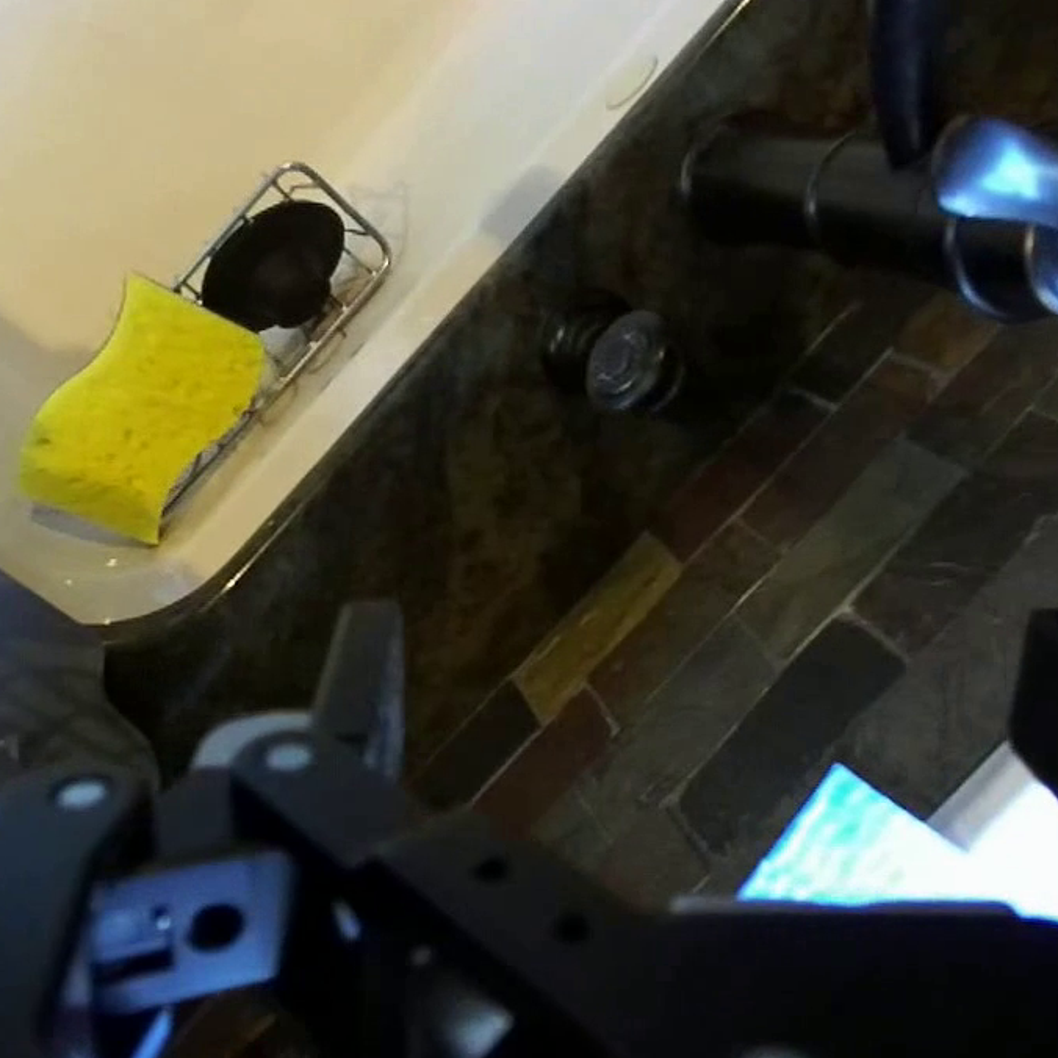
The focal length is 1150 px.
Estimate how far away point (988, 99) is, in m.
0.532
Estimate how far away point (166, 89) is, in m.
0.651
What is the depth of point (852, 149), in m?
0.397
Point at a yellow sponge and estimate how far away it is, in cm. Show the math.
Position in the image: (149, 404)
Opposite edges: (73, 513), (209, 312)
Size in the image = sqrt((209 - 73)^2 + (513 - 312)^2) = 243 px
Actual size ≈ 11.5 cm
Distance = focal length * actual size / size in the image = 1150 * 11.5 / 243 = 54.4 cm
